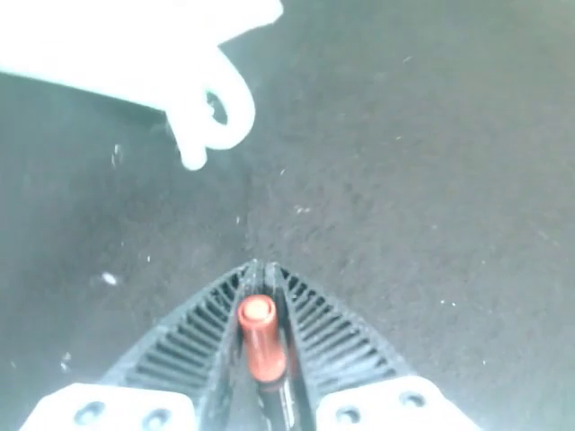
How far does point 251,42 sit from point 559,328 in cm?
24.4

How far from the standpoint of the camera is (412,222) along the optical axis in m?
0.233

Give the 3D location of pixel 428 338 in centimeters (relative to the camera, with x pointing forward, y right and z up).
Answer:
(22.1, 7.1, -6.7)

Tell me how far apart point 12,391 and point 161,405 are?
0.155 meters

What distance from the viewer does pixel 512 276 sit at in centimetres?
23.8

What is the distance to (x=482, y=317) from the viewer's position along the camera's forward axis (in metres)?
0.230

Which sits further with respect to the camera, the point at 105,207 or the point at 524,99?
the point at 524,99

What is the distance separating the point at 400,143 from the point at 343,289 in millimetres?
92

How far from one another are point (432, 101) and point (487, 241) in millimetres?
90

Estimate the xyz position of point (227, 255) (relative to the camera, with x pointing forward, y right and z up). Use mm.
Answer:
(211, -36, -21)

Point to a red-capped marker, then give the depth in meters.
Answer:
(259, 338), 0.113 meters

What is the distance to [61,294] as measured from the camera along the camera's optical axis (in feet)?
0.631

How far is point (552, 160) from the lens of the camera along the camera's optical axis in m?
0.258

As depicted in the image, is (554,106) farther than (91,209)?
Yes

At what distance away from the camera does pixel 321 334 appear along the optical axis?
0.327ft

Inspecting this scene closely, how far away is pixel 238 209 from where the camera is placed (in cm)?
21.6

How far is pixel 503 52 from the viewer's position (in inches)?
10.39
